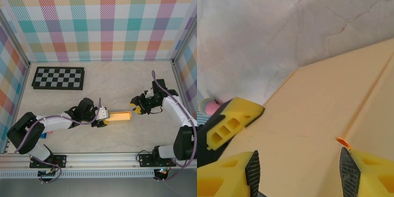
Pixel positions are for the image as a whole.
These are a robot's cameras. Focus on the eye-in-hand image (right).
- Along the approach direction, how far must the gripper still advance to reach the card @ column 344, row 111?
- about 1.7 inches
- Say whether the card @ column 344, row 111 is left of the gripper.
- no
